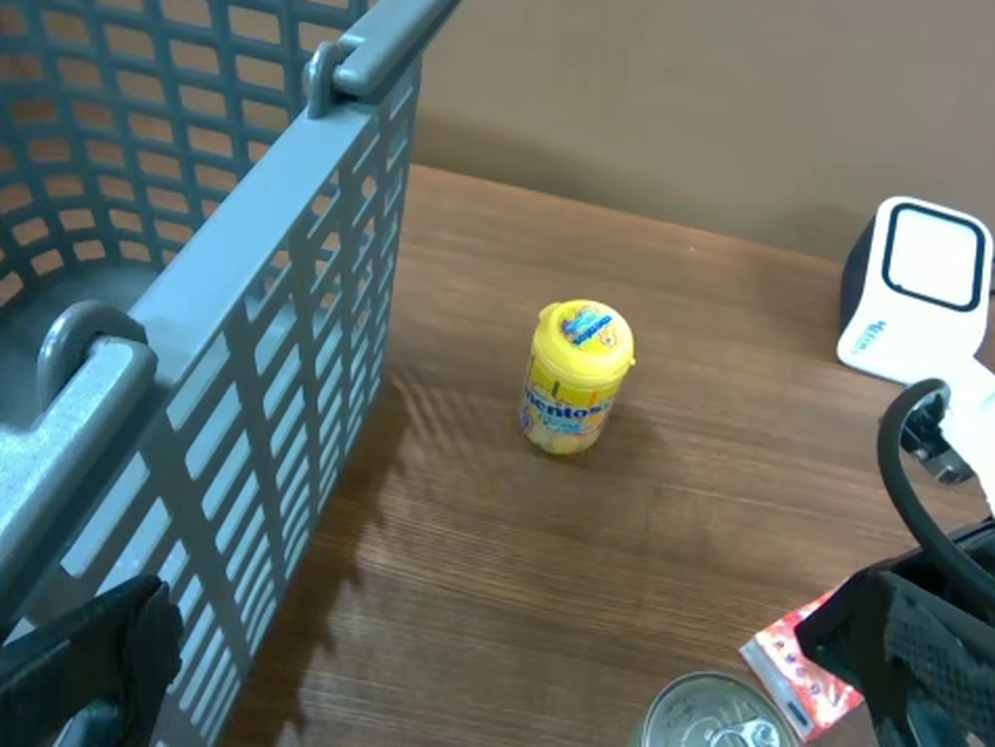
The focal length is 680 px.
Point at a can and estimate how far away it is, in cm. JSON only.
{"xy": [580, 367], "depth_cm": 37.1}
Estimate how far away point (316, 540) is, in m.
0.380
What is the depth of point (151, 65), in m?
0.340
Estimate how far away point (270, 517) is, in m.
0.251
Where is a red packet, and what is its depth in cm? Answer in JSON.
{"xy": [816, 697], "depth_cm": 33.1}
